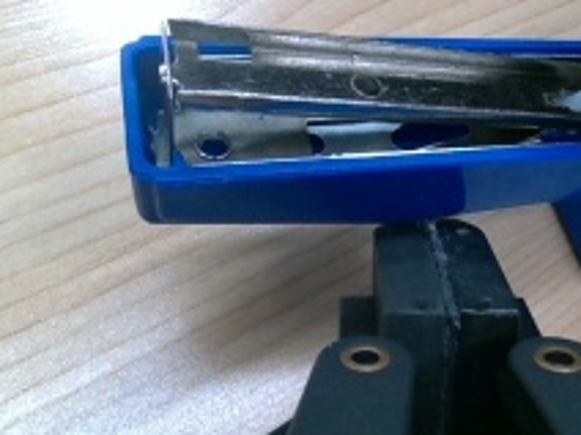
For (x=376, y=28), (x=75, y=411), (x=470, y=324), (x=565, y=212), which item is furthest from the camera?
(x=376, y=28)

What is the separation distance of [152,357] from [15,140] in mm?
55

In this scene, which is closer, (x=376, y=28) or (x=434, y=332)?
(x=434, y=332)

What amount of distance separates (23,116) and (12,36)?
23mm

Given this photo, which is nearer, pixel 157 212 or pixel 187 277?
pixel 157 212

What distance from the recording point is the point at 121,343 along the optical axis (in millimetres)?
105

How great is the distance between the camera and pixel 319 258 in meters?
0.115

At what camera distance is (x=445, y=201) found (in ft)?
0.271

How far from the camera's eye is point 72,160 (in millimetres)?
125

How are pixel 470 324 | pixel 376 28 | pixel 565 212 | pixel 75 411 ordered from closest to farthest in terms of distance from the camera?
pixel 470 324 < pixel 75 411 < pixel 565 212 < pixel 376 28

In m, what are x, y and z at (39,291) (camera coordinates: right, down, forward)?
(-0.043, 0.013, 0.110)

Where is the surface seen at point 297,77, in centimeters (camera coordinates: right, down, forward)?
(0.1, -1.7, 7.6)

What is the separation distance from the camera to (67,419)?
0.321 feet

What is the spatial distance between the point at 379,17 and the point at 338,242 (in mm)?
68

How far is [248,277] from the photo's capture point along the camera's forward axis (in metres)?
0.113

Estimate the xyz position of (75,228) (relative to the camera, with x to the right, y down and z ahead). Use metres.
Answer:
(-0.040, 0.002, 0.117)

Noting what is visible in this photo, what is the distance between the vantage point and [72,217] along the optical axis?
0.388ft

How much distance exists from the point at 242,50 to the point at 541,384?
53 mm

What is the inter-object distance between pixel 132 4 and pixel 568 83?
0.107 metres

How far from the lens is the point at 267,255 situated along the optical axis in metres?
0.115

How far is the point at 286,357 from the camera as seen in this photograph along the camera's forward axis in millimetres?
105

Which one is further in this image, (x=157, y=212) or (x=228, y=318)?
(x=228, y=318)
